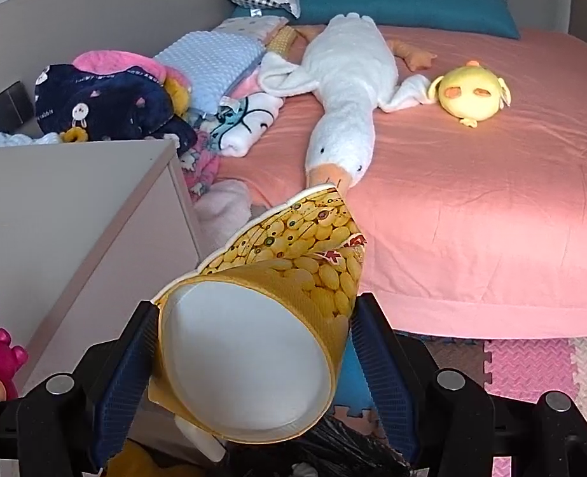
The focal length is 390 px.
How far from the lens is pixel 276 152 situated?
0.846 m

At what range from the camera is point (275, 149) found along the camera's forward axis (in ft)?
2.806

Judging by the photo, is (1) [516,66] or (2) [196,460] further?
(1) [516,66]

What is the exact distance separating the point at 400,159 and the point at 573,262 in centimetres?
47.1

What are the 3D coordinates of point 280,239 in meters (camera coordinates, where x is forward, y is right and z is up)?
(0.143, -0.005, 0.000)

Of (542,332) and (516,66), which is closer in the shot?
(542,332)

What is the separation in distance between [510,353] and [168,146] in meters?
0.997

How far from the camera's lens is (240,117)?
0.855 metres

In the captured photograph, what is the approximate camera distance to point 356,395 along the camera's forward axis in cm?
92.3

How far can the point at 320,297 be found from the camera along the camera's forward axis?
0.352 ft

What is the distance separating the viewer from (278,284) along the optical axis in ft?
0.331

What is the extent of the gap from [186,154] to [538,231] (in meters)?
0.731

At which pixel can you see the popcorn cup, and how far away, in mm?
[262, 327], 99 mm

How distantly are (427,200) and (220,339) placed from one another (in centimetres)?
70.9

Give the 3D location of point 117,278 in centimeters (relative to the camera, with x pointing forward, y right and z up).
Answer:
(32.5, -15.7, -3.8)

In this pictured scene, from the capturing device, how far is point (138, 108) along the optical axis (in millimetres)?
585

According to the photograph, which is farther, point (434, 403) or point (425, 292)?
point (425, 292)

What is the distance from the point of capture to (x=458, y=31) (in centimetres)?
151.6
